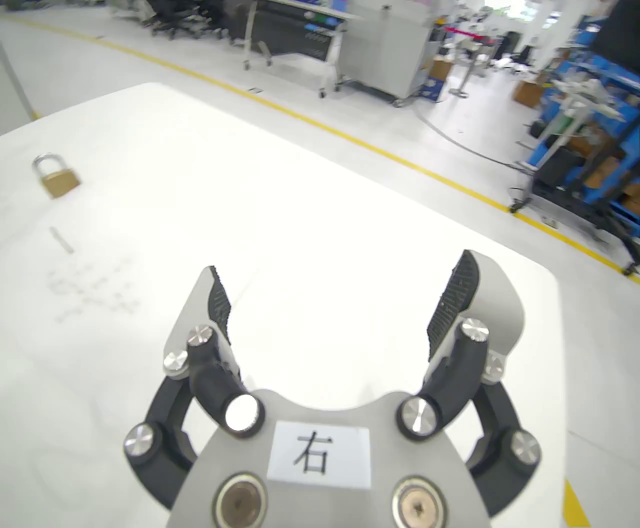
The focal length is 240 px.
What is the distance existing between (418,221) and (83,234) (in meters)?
0.49

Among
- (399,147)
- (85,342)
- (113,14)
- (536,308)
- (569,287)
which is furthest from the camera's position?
(113,14)

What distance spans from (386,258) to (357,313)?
3.98 inches

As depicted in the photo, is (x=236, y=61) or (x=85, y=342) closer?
(x=85, y=342)

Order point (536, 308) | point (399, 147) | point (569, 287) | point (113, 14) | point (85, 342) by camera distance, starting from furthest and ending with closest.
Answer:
point (113, 14)
point (399, 147)
point (569, 287)
point (536, 308)
point (85, 342)

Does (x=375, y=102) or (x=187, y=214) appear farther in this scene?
(x=375, y=102)

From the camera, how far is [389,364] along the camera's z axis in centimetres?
25.7

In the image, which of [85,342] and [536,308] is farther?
[536,308]

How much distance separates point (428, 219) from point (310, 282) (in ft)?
0.83

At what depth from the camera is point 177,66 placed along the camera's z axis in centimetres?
250.0

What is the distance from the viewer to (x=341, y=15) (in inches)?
82.48

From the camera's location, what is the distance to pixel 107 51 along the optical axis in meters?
2.57

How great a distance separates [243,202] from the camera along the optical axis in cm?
36.9

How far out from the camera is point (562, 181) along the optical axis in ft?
5.82

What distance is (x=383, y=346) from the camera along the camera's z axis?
0.882 ft

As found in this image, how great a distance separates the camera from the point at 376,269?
1.090 ft

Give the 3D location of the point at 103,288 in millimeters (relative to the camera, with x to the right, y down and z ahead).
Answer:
(-241, 43, 255)

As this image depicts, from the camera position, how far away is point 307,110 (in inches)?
89.67

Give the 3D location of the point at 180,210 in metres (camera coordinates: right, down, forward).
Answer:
(-0.197, -0.058, 0.341)

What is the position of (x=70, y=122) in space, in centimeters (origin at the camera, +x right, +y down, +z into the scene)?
(-49.0, -25.3, 42.9)

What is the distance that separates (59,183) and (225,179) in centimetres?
24.0

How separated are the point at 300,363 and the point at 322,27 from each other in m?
2.91

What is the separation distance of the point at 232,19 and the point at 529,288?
407.9 centimetres
